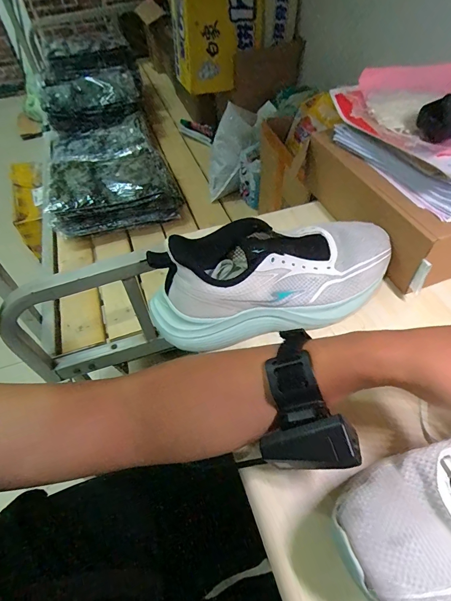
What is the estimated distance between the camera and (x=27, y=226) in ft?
4.652

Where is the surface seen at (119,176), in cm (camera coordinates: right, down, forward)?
(-32.4, -37.8, 102.0)

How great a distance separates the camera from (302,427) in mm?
253

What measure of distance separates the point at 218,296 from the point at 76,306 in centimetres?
60.1

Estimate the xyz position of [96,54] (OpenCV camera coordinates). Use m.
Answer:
(-0.506, -0.965, 1.314)

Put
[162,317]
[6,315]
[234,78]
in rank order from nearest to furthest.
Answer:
[162,317], [6,315], [234,78]

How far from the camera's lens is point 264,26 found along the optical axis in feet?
3.211

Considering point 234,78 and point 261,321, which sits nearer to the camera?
point 261,321

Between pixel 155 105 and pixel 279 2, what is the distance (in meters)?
0.544

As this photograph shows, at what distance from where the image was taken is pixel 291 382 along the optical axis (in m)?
0.258

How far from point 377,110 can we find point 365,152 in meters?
0.053

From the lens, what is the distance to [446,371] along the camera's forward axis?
0.729ft

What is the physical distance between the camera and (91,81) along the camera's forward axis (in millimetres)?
1271

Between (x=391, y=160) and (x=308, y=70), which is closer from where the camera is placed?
(x=391, y=160)

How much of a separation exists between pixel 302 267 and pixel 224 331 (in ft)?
0.345

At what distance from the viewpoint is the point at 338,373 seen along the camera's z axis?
250 millimetres

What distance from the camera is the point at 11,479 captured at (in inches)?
9.45

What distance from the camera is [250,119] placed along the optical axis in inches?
39.26

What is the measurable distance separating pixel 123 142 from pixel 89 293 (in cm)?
70.8

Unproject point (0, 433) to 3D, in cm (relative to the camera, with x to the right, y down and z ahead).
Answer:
(-15.7, 9.3, 23.5)

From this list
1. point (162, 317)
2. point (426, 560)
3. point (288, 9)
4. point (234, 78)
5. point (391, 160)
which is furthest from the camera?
point (234, 78)

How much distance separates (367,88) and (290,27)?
0.732m

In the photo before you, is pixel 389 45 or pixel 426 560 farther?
pixel 389 45
